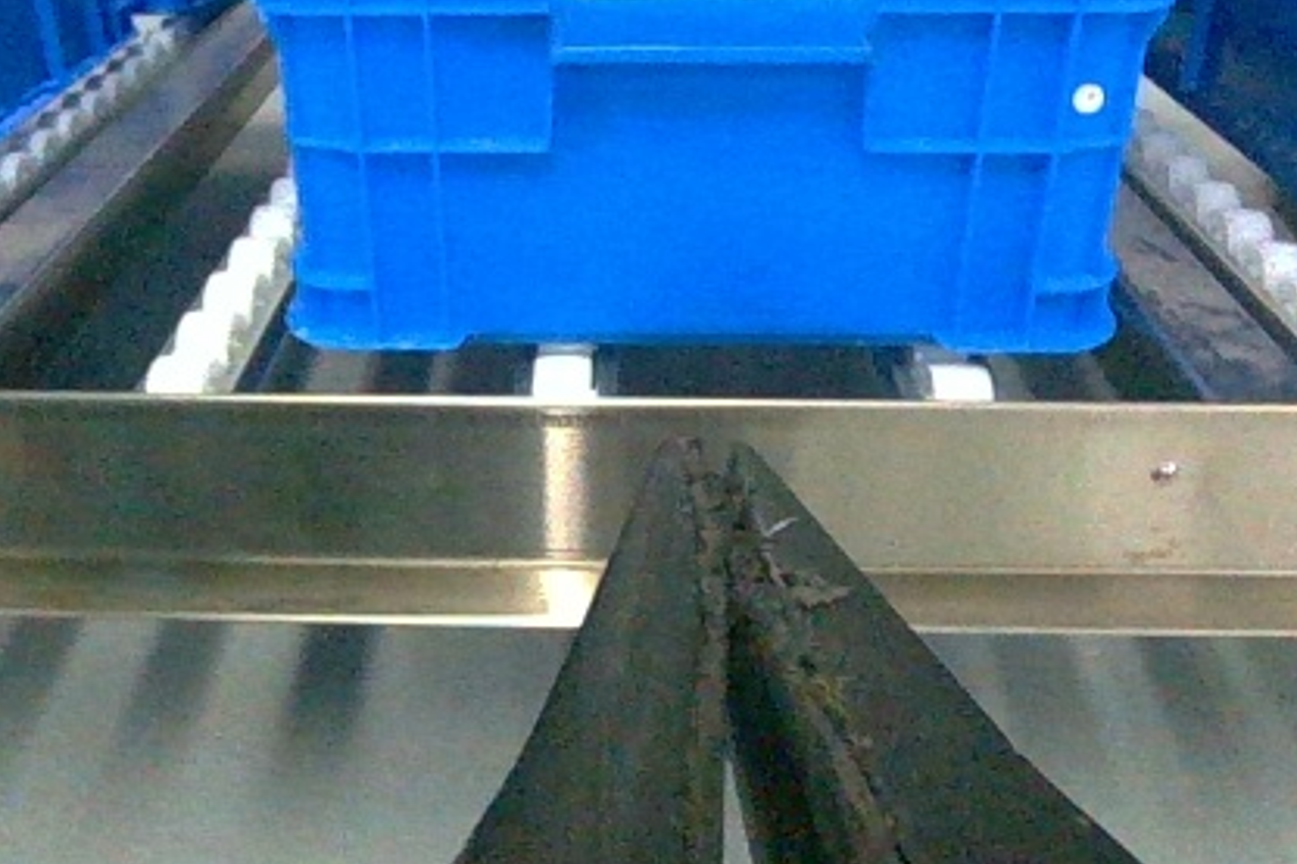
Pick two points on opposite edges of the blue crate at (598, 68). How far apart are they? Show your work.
Real size ≈ 29.3 cm
Opposite edges: (281, 67), (1138, 71)
Size in pixels = sqrt((1138 - 281)^2 + (71 - 67)^2) = 857 px
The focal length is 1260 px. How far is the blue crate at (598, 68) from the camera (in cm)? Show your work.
Depth = focal length * real size / size in pixels = 1260 * 29.3 / 857 = 43.1 cm
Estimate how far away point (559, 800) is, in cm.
6.5
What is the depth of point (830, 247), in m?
0.46
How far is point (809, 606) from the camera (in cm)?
7.9
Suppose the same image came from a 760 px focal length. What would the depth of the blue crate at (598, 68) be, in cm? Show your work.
Depth = focal length * real size / size in pixels = 760 * 29.3 / 857 = 26.0 cm
